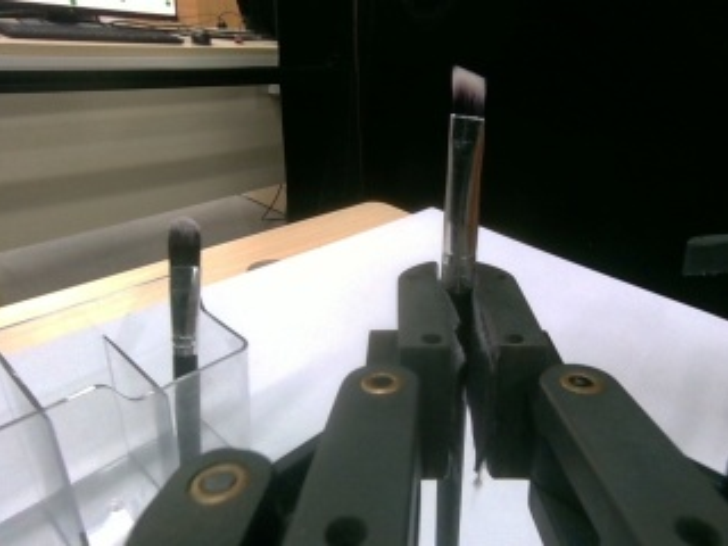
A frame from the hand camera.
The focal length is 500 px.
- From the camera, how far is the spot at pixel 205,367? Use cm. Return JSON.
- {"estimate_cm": 22.4}
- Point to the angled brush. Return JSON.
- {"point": [462, 180]}
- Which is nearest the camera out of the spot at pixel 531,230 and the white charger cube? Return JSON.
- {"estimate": null}
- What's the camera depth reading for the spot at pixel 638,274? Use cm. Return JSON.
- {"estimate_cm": 97.9}
